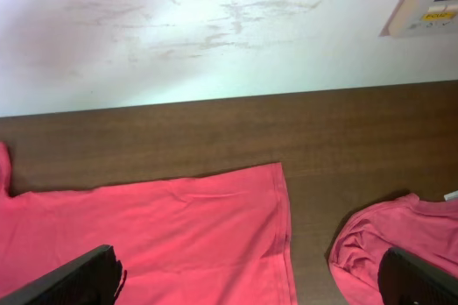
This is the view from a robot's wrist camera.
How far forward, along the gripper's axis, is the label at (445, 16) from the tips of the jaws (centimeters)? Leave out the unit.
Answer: 29.9
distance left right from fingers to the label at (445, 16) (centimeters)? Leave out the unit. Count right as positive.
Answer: 22.8
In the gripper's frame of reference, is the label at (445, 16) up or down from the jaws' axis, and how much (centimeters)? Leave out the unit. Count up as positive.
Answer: 8.4
